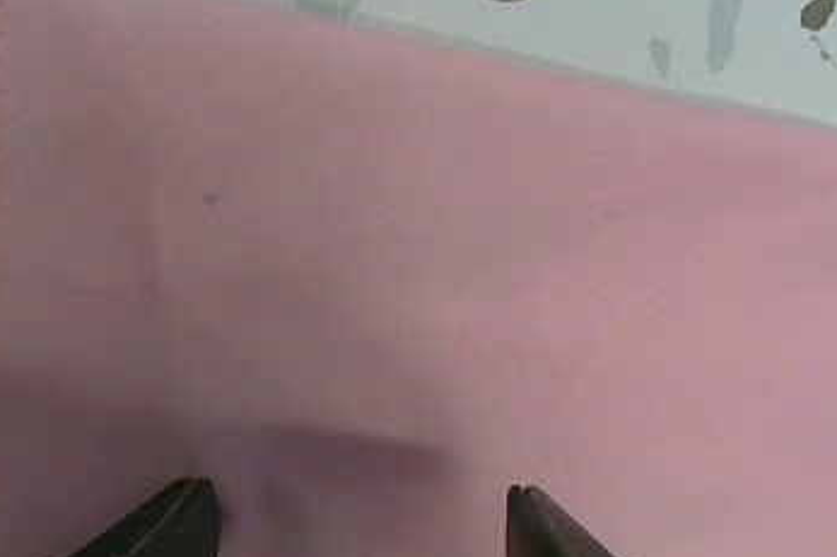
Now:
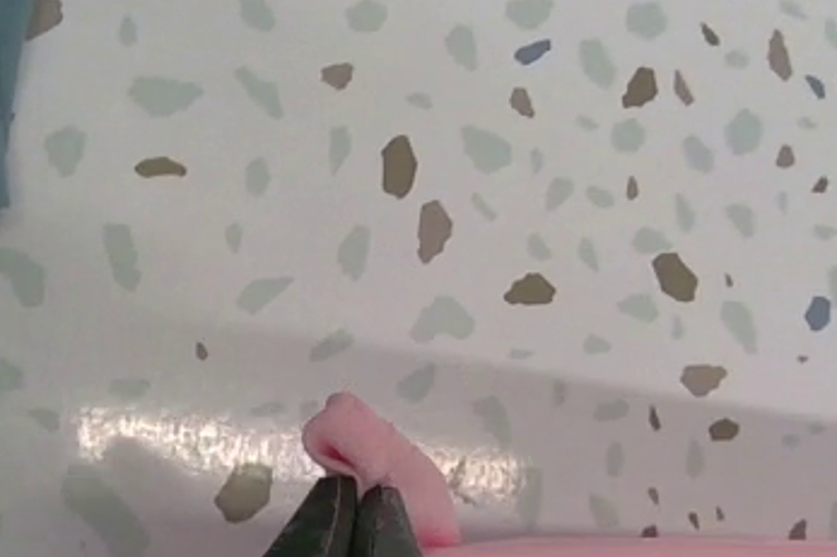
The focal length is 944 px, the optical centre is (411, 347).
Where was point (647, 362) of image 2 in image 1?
out of view
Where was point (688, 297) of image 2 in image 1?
out of view
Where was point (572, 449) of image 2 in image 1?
out of view
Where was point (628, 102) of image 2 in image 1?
out of view
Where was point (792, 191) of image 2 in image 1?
out of view
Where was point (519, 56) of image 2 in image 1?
out of view
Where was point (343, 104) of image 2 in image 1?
out of view
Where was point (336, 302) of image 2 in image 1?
out of view
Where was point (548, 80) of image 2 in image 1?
out of view
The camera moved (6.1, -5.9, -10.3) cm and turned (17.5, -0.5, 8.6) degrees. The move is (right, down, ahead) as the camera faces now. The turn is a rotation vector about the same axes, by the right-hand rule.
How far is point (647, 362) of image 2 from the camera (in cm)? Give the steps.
Match in image 1: out of view, so can't triangulate
Depth by eye ≈ 33.3 cm
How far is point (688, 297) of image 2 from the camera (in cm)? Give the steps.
Match in image 1: out of view, so can't triangulate
Depth by eye ≈ 34.4 cm
